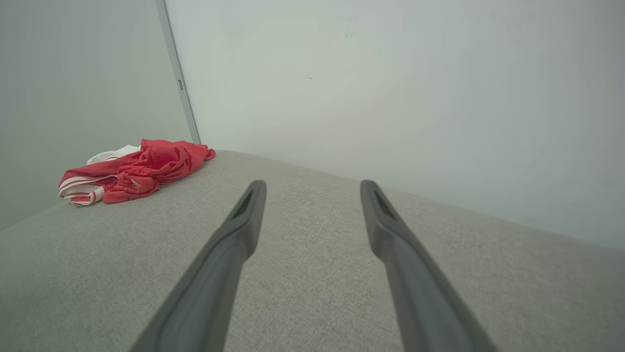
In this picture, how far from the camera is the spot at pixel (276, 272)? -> 24.3 cm
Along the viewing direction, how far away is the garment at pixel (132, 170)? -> 40.0 cm
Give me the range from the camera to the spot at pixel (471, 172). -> 48.3 cm
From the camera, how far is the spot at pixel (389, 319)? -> 19.4 cm
